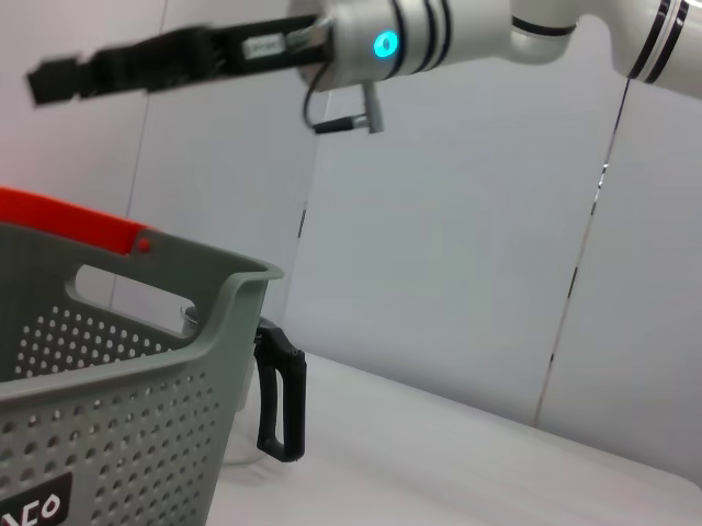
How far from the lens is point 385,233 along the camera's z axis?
94.9cm

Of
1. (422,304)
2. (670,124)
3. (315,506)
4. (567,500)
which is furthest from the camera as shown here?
(422,304)

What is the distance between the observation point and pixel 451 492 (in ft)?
2.038

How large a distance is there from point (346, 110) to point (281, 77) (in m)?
0.153

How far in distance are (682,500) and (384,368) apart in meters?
0.399

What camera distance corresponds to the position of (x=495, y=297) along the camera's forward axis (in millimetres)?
903

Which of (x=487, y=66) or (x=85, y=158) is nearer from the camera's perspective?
(x=85, y=158)

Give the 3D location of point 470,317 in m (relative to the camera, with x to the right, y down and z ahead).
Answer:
(0.172, 0.069, 0.916)

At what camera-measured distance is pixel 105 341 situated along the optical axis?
459 mm

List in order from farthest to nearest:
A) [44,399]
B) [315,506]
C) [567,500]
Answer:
[567,500] → [315,506] → [44,399]

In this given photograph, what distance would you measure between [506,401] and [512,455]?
6.08 inches

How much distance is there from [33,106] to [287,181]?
17.01 inches

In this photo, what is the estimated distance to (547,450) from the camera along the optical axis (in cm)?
80.4

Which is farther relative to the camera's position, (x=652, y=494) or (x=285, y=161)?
(x=285, y=161)

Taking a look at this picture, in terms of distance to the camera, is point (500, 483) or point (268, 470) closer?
point (268, 470)

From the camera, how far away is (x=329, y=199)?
97.4 centimetres

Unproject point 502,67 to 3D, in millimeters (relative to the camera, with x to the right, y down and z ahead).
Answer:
(208, -262, 882)

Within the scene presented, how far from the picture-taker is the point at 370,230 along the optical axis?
95.6 cm

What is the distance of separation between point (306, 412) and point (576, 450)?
0.345 metres

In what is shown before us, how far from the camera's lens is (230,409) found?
37.7 centimetres

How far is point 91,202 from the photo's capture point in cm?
58.8

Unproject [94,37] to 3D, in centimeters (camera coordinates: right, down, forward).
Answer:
(-20.2, -18.6, 54.6)

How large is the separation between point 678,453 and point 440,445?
0.332 metres
